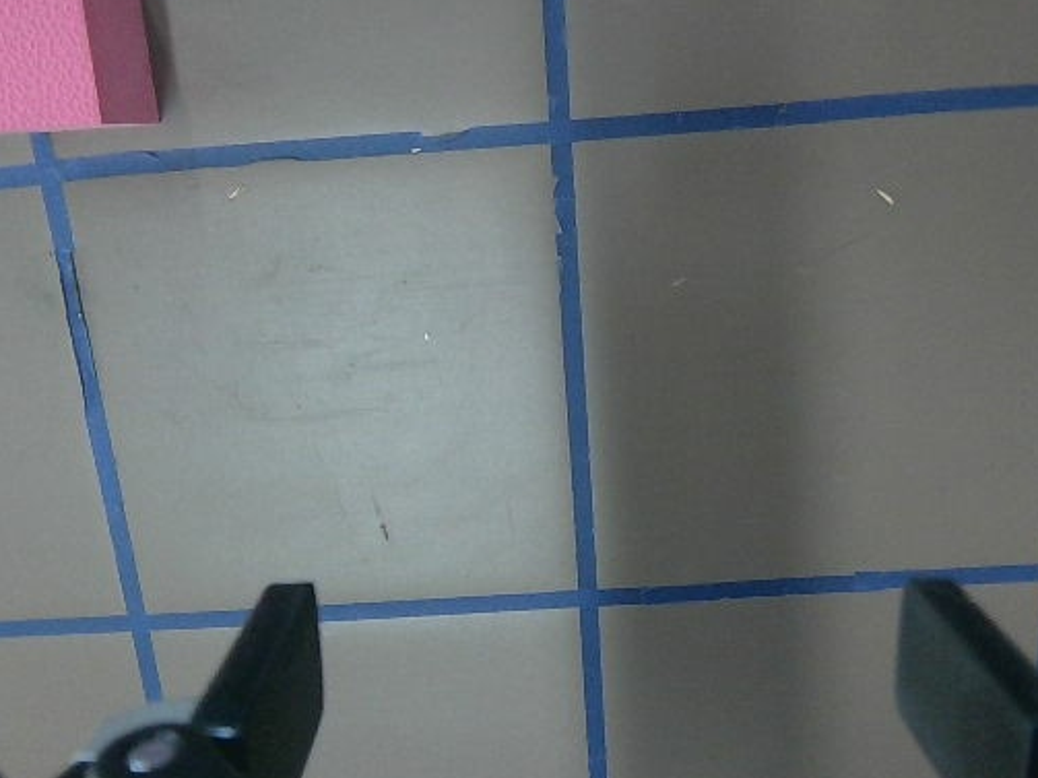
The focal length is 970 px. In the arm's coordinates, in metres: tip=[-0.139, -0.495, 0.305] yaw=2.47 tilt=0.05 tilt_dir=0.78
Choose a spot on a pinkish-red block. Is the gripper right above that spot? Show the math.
Pinkish-red block: pixel (42, 48)
Spot straight below the gripper: (582, 278)
Offset right in the picture ≈ -0.207 m
Offset up in the picture ≈ 0.103 m
Picture right, in the arm's axes = (cos(yaw), sin(yaw)) = (cos(2.47), sin(2.47)) = (-0.783, 0.622)
Picture up, in the arm's axes = (-sin(yaw), cos(yaw)) = (-0.622, -0.783)
Move = offset right × picture right + offset up × picture up = -0.207 × (-0.783, 0.622) + 0.103 × (-0.622, -0.783) = (0.098, -0.209) m
Goal = tip + move = (-0.139, -0.495) + (0.098, -0.209) = (-0.041, -0.704) m
Distance to move = √(0.098² + (-0.209)²) = 0.231 m
Lined up (within 0.02 m)? 0.231 ≥ 0.02, so no
